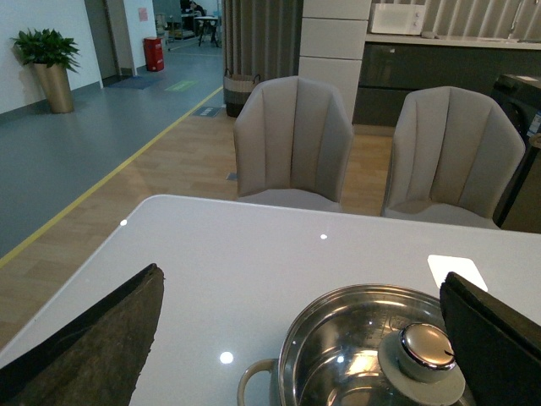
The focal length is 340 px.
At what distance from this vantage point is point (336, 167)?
1.36 metres

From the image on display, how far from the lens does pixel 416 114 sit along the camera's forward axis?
1276 mm

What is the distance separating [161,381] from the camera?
0.44m

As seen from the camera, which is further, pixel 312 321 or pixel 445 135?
pixel 445 135

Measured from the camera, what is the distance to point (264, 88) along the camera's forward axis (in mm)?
1346

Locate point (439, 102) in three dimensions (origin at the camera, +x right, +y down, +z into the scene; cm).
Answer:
(65.0, -40.1, 127.7)

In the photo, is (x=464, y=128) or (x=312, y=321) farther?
(x=464, y=128)

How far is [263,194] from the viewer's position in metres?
1.49

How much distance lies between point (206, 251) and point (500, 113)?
1168mm

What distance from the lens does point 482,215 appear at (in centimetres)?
133.2

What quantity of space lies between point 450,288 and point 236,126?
4.322ft

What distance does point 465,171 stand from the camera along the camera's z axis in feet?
4.37

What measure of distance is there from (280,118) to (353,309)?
44.06 inches

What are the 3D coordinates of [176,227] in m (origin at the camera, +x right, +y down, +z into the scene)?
(-0.210, 0.045, 0.761)

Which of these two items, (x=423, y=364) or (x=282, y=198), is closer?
(x=423, y=364)

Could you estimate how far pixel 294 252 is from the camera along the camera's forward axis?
69.0cm

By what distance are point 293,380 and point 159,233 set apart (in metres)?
0.52

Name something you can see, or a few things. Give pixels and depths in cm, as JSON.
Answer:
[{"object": "knob", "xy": [427, 346], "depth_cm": 26.9}]
